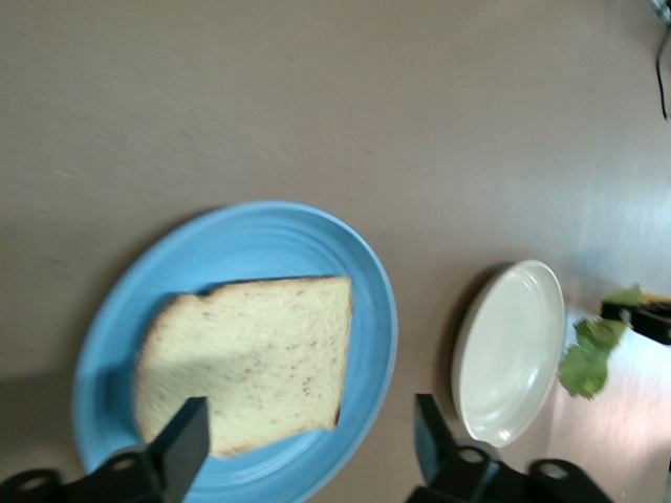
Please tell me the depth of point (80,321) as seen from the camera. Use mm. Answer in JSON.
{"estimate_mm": 203}
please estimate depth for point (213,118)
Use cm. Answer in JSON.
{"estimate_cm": 22.9}
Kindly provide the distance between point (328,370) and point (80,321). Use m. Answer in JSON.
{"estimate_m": 0.147}
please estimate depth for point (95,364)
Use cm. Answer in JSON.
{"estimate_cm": 19.6}
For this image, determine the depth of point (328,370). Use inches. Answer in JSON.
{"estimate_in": 10.6}
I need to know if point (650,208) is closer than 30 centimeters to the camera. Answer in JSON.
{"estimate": false}
